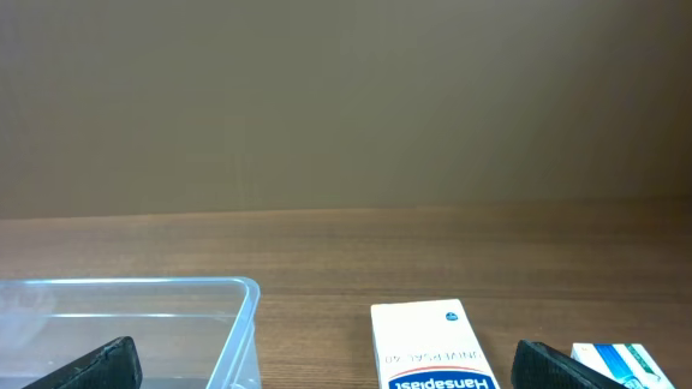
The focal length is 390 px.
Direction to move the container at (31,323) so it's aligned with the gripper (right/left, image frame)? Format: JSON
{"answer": "right"}

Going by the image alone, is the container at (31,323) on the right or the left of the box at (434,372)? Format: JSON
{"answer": "left"}

